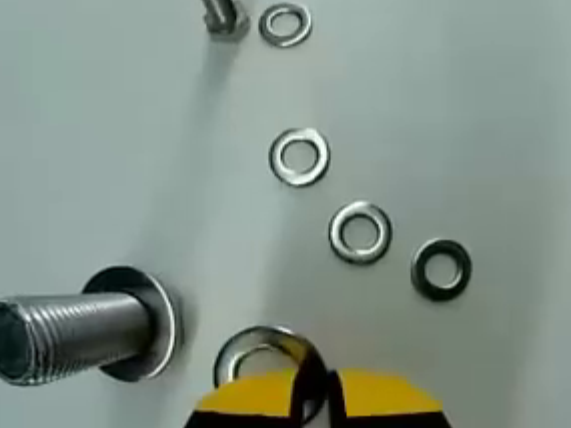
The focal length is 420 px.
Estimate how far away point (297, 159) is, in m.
0.14
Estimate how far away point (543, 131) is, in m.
0.14
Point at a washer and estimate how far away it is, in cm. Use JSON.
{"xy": [359, 211], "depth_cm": 13.3}
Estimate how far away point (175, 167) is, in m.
0.14
